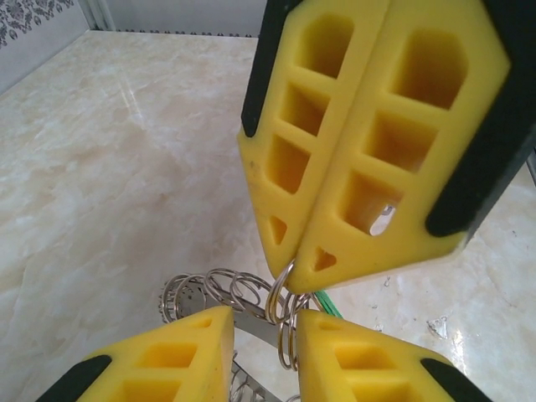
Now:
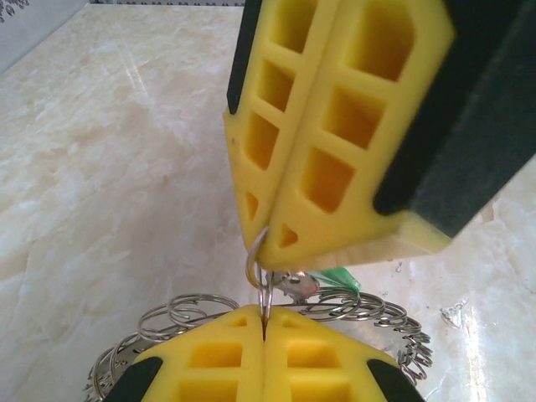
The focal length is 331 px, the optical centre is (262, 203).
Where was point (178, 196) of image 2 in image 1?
[175, 213]
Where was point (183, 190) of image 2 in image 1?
[180, 208]
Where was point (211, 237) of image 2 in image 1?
[207, 253]
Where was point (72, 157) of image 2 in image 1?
[70, 174]
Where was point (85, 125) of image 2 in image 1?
[84, 144]
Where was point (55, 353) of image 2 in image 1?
[50, 367]
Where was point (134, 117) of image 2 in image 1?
[132, 138]
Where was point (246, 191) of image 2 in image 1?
moved
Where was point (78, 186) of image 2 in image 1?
[76, 202]
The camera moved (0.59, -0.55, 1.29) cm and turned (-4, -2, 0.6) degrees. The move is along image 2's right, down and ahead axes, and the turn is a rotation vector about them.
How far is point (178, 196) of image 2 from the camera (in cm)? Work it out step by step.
Match in image 1: (175, 213)
Lens distortion: small
Corrected for the turn = (175, 213) rotated by (4, 2, -0.6) degrees = (187, 191)
Disparity in x = 187 - 178 = 9 px, too small to triangulate
Estimated depth ≈ 31.2 cm
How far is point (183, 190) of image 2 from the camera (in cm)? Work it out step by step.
Match in image 1: (180, 208)
Lens distortion: small
Corrected for the turn = (180, 208) rotated by (4, 2, -0.6) degrees = (192, 186)
Disparity in x = 192 - 183 = 9 px, too small to triangulate
Estimated depth ≈ 31.6 cm
